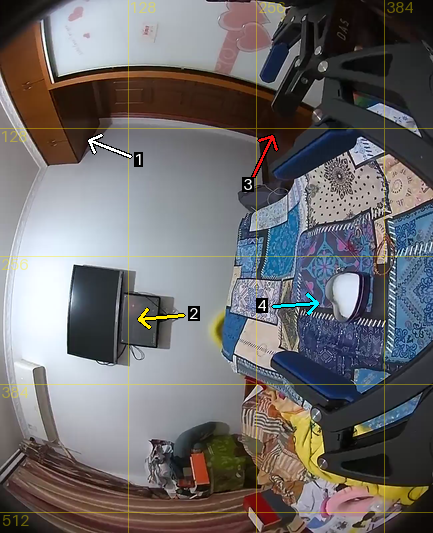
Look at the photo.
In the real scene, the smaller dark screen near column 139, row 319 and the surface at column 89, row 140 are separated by 6.5 feet, point to point.
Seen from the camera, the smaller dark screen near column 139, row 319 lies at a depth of 4.6 feet.
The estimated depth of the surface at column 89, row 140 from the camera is 5.4 feet.
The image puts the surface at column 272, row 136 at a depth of 6.4 feet.
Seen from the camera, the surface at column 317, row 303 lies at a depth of 1.4 feet.
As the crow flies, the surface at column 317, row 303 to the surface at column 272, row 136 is 7.3 feet.
